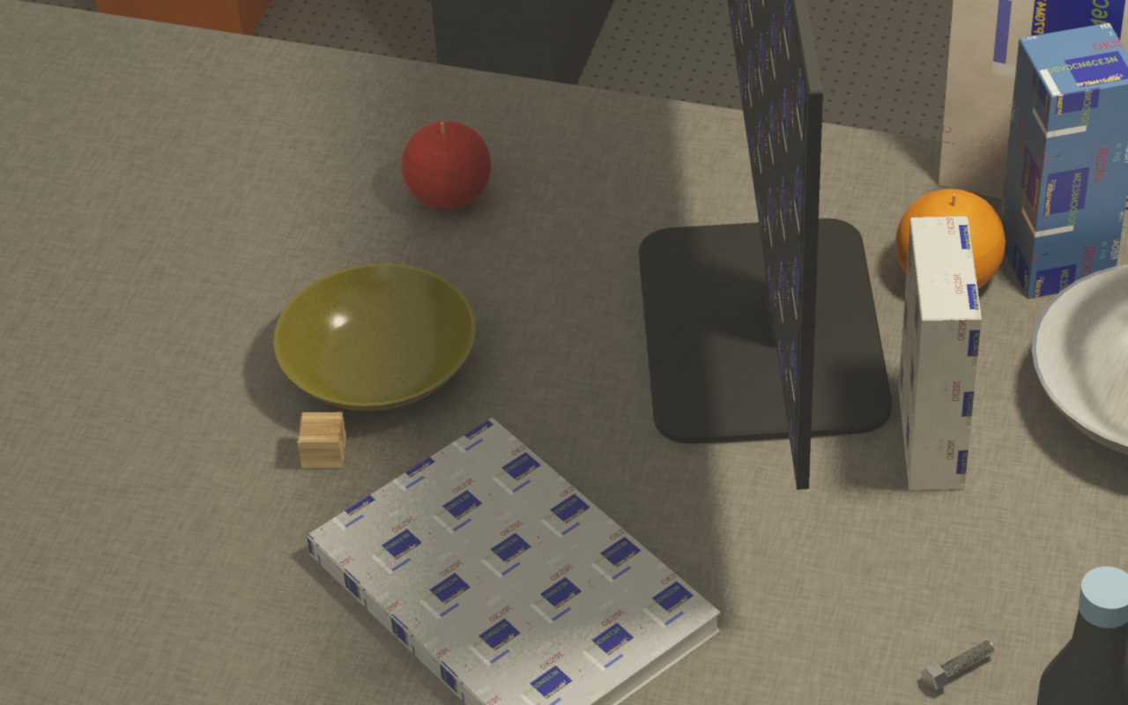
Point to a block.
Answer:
(322, 440)

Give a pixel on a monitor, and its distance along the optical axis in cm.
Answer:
(727, 283), 193.5 cm

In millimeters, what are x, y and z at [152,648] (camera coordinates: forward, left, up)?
(1727, 274, -197)

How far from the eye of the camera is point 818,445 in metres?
1.829

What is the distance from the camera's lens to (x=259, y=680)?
5.590 feet

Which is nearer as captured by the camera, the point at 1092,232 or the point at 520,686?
the point at 520,686

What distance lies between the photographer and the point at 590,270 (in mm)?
1966

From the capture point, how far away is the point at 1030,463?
1809 mm

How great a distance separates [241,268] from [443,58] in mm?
1178

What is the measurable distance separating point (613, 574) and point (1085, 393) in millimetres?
376

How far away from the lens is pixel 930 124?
10.305 feet

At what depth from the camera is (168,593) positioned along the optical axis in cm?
176.0

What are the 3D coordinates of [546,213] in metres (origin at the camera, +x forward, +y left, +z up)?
(2.013, 0.013, 0.108)

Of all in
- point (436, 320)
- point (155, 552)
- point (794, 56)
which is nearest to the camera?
point (794, 56)

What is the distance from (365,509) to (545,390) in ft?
0.584

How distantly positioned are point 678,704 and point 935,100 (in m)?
1.634

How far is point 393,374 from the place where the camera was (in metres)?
1.892

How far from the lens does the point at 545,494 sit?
1.781 meters

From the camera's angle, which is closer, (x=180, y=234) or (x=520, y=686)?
(x=520, y=686)
